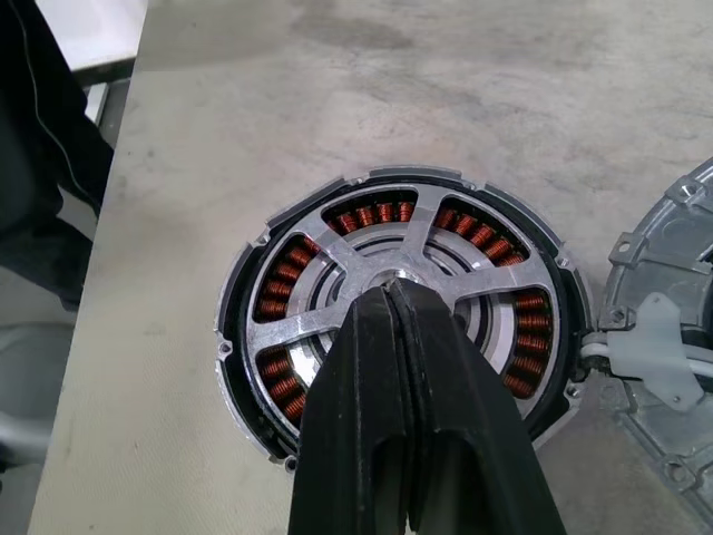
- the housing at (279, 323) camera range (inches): 4.3
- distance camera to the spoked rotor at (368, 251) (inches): 4.7
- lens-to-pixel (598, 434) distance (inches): 4.4
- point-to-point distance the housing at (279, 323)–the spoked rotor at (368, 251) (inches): 1.2
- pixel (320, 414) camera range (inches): 2.5
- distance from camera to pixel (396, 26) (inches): 8.9
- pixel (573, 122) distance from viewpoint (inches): 6.8
